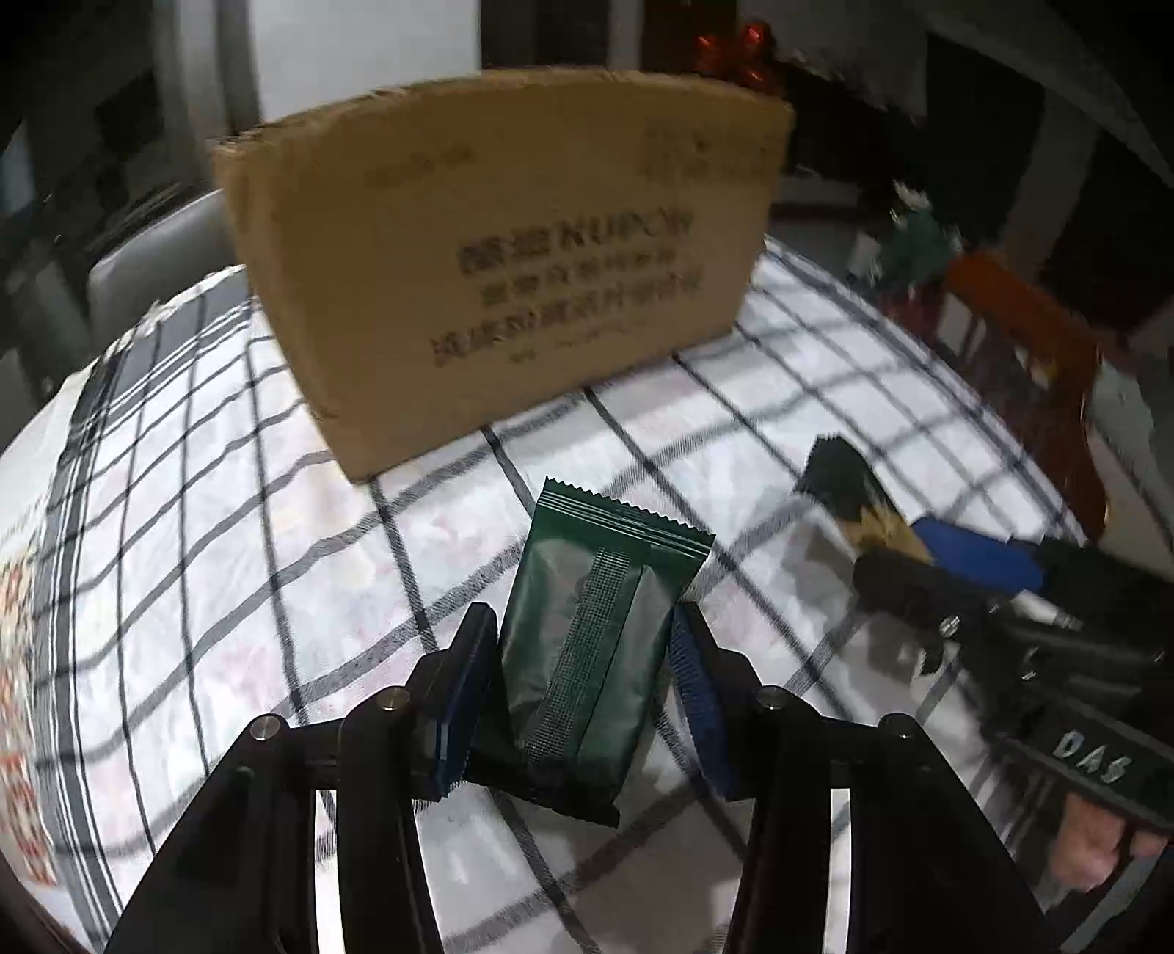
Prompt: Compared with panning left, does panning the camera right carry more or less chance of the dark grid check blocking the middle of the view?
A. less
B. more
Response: A.

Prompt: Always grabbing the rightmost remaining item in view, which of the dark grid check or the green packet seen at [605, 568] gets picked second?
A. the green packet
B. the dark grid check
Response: B.

